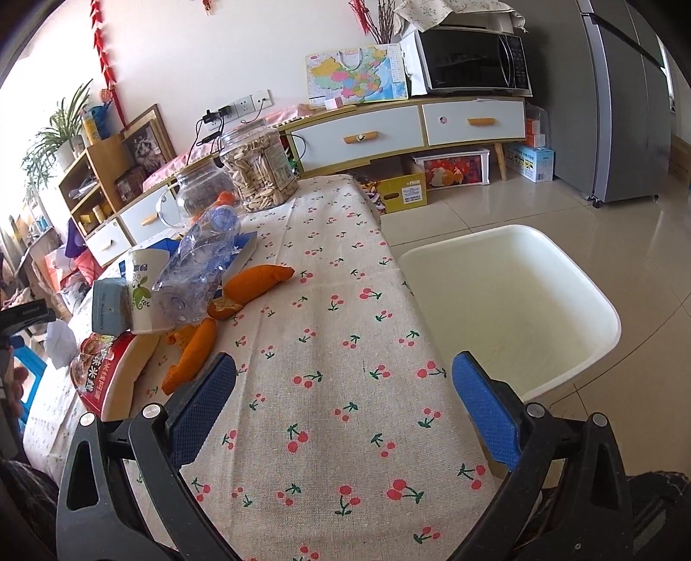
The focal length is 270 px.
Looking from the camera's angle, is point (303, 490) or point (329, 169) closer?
point (303, 490)

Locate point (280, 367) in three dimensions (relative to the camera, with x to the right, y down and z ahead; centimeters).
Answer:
(-4.8, 6.4, 18.8)

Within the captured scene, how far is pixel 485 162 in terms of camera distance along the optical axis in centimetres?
94.6

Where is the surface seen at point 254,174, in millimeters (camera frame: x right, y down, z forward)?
(-153, -180, 404)

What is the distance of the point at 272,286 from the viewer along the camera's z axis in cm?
26.5

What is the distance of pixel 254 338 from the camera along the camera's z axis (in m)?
0.21

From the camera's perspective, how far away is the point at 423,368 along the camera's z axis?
16.5cm

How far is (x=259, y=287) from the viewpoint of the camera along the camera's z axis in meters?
0.25

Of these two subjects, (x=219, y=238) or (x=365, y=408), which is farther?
(x=219, y=238)

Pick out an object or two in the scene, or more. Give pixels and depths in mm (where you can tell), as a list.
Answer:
- crushed plastic bottle [199,272]: 235 mm
- white bin [514,307]: 369 mm
- paper cup [145,289]: 201 mm
- red noodle pack [104,371]

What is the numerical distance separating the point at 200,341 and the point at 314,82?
1149mm

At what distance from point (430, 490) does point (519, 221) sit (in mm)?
914

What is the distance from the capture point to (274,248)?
326 millimetres

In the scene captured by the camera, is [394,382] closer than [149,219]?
Yes

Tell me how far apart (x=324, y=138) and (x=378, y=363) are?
899 millimetres

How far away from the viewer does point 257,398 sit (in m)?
0.17

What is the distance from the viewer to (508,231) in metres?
0.32

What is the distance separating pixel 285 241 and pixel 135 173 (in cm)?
130.5
